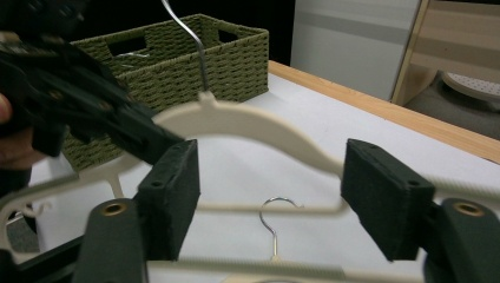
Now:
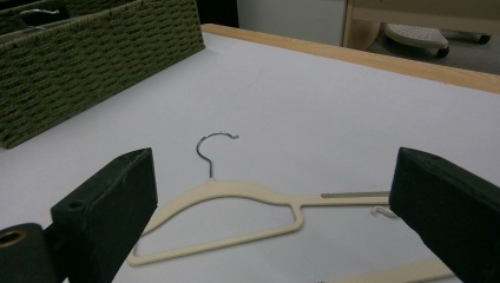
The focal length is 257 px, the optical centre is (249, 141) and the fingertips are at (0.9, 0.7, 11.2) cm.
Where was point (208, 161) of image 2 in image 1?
[271, 232]
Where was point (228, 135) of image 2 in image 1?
[292, 203]
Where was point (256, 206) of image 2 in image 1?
out of view
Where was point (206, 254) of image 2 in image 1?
out of view
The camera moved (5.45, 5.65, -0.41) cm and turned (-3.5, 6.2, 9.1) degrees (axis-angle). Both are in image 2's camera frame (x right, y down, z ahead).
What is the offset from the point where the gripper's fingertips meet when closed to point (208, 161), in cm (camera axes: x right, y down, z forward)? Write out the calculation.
Match in image 1: (271, 232)
Lens distortion: small
Without the rotation = (271, 232) rotated by (3.5, -6.2, -9.1) degrees = (256, 212)
Disparity in y = 212 - 161 = 51 px
Pixels from centre = 212 - 141 = 71 px
Depth = (focal length * move down - pixels from centre * move ahead) / disparity = (257 * 5.65 - 71 * (-0.41)) / 51 = (1452.05 - (-29.11)) / 51 = 1481.16 / 51 = 29.0 cm
Right of the camera = (x - centre x) * depth / focal length = (208 - 249) * 29.0 / 257 = -4.6 cm
Down from the camera = (y - centre y) * depth / focal length = (161 - 141) * 29.0 / 257 = 2.3 cm
Offset = (right, down, depth) - fingertips = (-4.6, 2.3, 29.0) - (0.9, 0.7, 11.2) = (-5.5, 1.6, 17.8) cm
Is that point where the fingertips would close? no
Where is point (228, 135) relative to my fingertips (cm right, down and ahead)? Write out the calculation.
Match in image 1: (292, 203)
Lens distortion: small
Without the rotation = (292, 203) rotated by (3.5, -6.2, -9.1) degrees = (271, 181)
Disparity in y = 181 - 135 = 46 px
Pixels from centre = 181 - 141 = 40 px
Depth = (focal length * move down - pixels from centre * move ahead) / disparity = (257 * 5.65 - 40 * (-0.41)) / 46 = (1452.05 - (-16.4)) / 46 = 1468.45 / 46 = 31.9 cm
Right of the camera = (x - centre x) * depth / focal length = (228 - 249) * 31.9 / 257 = -2.6 cm
Down from the camera = (y - centre y) * depth / focal length = (135 - 141) * 31.9 / 257 = -0.7 cm
Offset = (right, down, depth) - fingertips = (-2.6, -0.7, 31.9) - (0.9, 0.7, 11.2) = (-3.5, -1.4, 20.7) cm
Is that point where the fingertips would close? no
